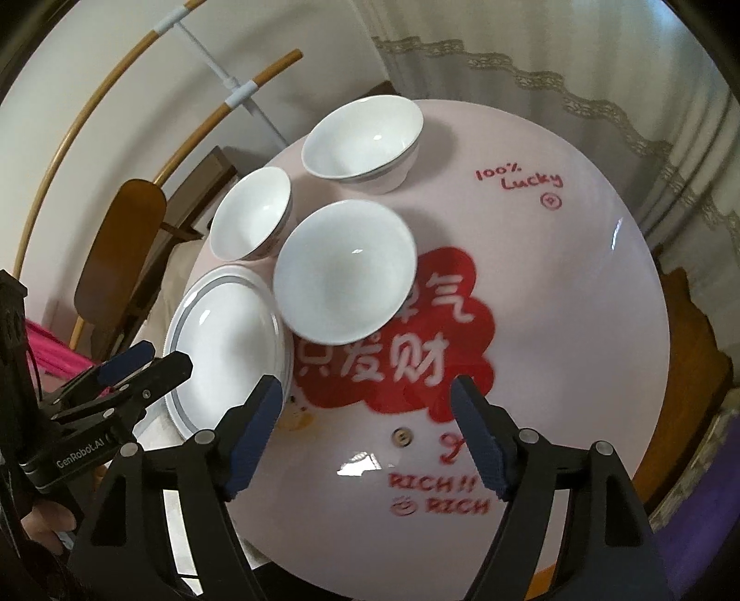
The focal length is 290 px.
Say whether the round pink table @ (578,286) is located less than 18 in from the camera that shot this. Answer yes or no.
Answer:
yes
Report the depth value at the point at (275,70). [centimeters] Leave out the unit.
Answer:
78.6
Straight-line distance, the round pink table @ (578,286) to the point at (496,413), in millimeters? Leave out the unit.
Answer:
189
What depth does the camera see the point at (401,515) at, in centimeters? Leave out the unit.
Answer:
19.0
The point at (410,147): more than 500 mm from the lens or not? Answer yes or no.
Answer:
no
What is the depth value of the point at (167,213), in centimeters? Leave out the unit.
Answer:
113.5
